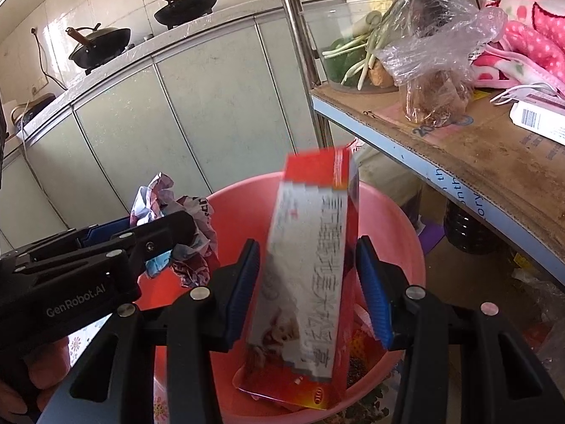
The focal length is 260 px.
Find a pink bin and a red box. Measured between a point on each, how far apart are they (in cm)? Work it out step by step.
Pink bin: pixel (244, 207), depth ≈ 26.4 cm
Red box: pixel (302, 318), depth ≈ 9.7 cm
Offset in the image plane ≈ 6.9 cm
Depth offset = 26.4 − 9.7 = 16.7 cm
Straight-line distance = √(offset in the image plane² + depth offset²) = √(6.9² + 16.7²) = 18.1 cm
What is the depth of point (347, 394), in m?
0.090
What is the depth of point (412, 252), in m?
0.150
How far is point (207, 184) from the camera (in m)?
1.035
